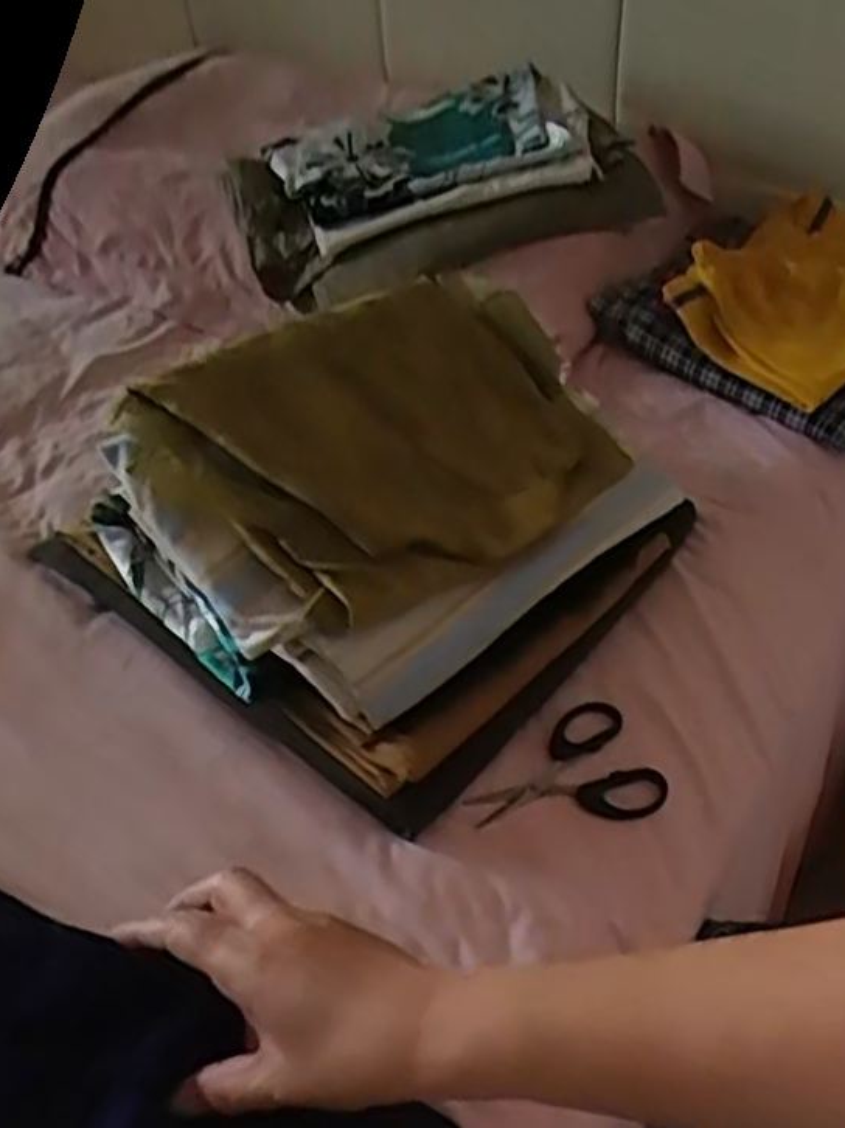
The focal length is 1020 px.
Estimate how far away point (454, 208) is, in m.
0.754
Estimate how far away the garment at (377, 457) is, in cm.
55.7
